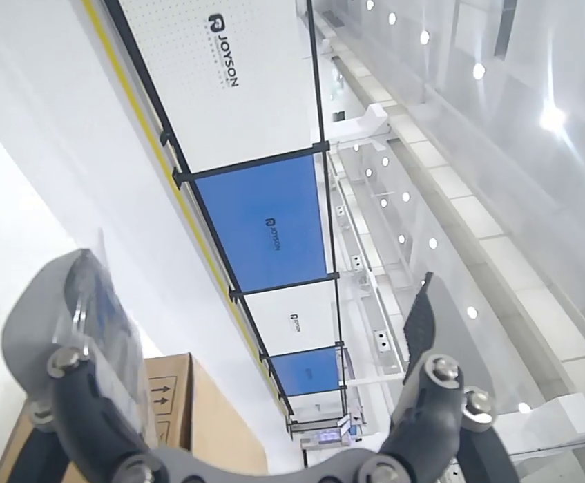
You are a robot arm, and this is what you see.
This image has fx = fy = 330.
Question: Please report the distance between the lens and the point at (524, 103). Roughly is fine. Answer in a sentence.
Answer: The point at (524, 103) is at a depth of 5.0 metres.

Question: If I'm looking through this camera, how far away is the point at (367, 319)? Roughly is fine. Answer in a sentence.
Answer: As far as I can tell, the point at (367, 319) is 6.6 metres from the camera.

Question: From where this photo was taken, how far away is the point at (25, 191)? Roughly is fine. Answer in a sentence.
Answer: The depth at the point at (25, 191) is 0.3 metres.

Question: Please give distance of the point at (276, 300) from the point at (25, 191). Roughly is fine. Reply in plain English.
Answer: Straight-line distance, the point at (276, 300) to the point at (25, 191): 3.4 metres.

